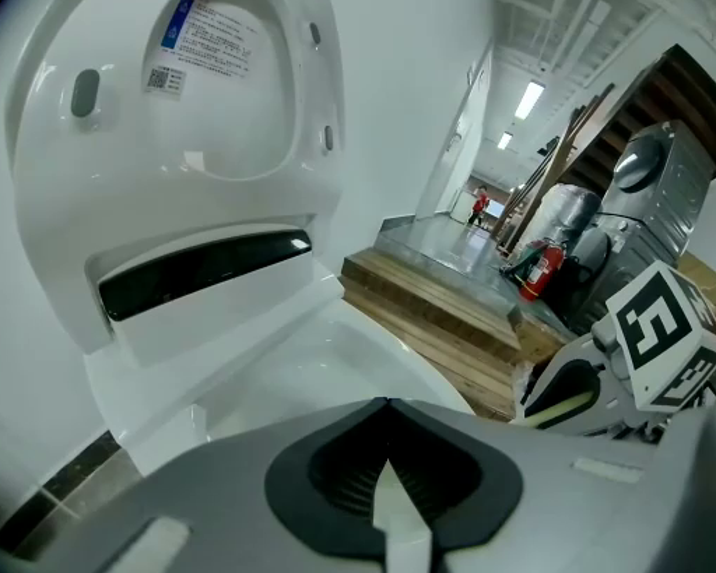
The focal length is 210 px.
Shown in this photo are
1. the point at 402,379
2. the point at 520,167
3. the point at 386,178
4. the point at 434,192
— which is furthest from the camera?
the point at 520,167

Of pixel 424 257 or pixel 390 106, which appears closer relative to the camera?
pixel 390 106

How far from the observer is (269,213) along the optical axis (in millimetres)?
258

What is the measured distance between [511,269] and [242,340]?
5.511ft

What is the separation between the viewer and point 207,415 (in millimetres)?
242

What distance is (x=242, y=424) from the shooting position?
0.946 ft

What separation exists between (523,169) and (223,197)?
4.916 m

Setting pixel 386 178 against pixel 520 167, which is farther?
pixel 520 167

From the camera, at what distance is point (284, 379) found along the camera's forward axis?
1.249ft

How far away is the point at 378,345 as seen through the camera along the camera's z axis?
0.357 meters

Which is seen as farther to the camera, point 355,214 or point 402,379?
point 355,214

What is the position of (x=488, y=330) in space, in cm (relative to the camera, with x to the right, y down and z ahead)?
(61.9, 20.7, 87.7)

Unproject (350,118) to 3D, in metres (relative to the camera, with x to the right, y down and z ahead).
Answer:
(-0.035, -0.517, 0.562)

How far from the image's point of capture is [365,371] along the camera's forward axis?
0.392 m

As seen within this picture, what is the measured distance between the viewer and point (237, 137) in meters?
0.236

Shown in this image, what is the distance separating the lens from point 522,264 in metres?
1.235

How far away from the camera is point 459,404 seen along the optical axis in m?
0.281

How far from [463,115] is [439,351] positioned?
6.836 feet

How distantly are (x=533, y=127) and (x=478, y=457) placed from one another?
14.754 ft

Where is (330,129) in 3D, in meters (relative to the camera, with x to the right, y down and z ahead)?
(-0.046, -0.238, 0.283)

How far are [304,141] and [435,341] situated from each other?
2.828 ft

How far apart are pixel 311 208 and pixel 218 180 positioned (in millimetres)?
156

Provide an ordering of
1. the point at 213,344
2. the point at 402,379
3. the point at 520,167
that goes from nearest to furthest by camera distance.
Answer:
1. the point at 213,344
2. the point at 402,379
3. the point at 520,167
